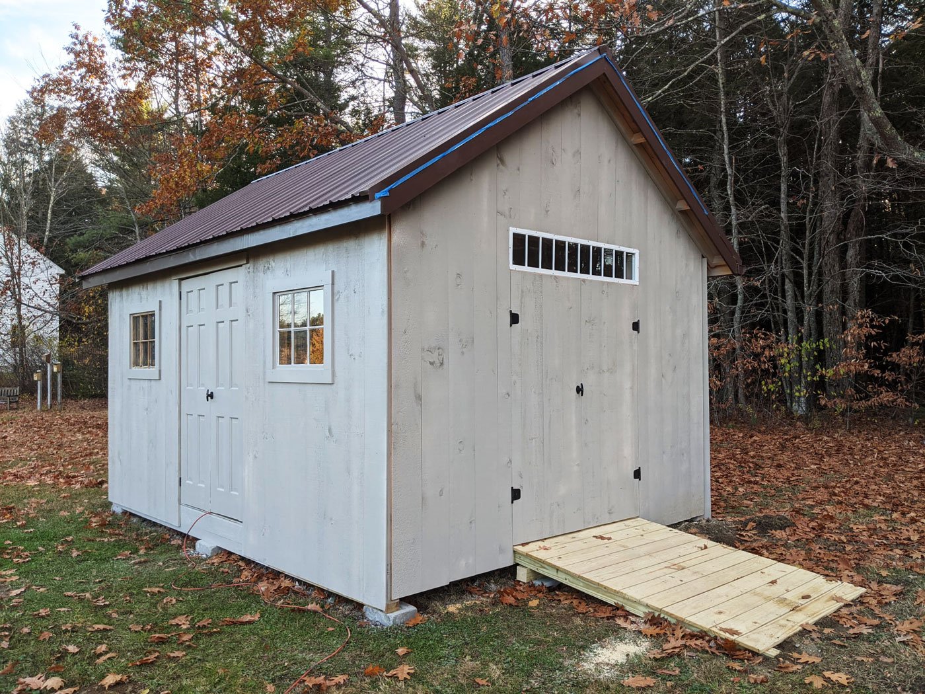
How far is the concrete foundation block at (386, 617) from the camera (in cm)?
437.5
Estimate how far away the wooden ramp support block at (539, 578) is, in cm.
509.8
